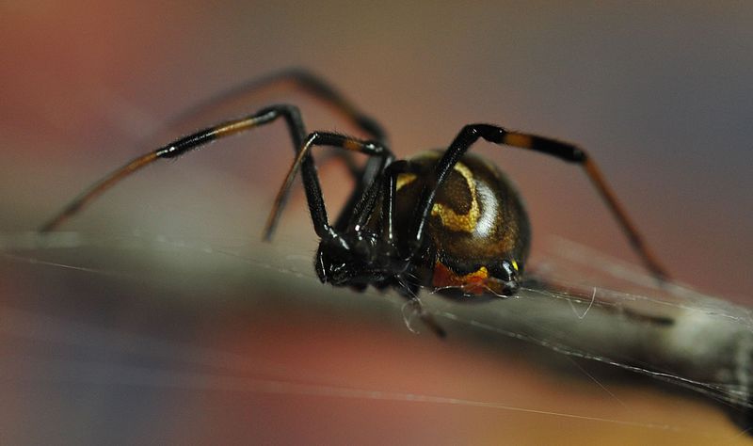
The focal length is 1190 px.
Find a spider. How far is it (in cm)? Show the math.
Location: (398, 201)
Endpoints: (83, 192), (662, 267)
Size in pixels = sqrt((662 - 83)**2 + (267 - 192)**2) = 584 px
True size ~ 2.6 cm
Distance = focal length * true size / size in pixels = 1190 * 2.6 / 584 = 5.3 cm
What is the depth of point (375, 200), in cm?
5.4
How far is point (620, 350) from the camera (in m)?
0.058
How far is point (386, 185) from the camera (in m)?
0.053
